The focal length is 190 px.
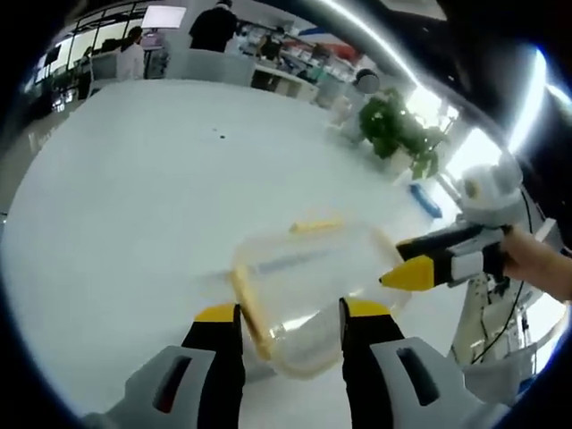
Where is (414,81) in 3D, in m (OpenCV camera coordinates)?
(3.290, -3.571, 3.343)

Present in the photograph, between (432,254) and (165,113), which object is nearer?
(432,254)

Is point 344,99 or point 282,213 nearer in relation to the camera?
point 282,213

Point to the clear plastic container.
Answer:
(308, 268)

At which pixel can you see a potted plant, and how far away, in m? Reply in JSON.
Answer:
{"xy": [398, 130], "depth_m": 0.510}

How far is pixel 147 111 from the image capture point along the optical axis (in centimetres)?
31.6

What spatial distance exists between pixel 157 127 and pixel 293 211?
33.0cm

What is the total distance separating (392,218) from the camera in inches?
16.20

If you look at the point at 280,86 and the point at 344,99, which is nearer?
the point at 344,99

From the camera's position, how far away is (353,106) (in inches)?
28.61

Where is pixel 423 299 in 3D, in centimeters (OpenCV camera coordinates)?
(24.7, 16.0, 26.7)

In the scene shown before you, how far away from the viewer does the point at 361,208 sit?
37.4 centimetres

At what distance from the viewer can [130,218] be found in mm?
161

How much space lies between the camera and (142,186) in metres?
0.194

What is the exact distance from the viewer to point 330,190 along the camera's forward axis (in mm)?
369

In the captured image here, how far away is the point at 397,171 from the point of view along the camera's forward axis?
0.573m

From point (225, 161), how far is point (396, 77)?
18.966ft

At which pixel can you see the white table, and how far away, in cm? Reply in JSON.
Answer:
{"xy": [161, 179], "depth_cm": 21.6}

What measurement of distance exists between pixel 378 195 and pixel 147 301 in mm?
509
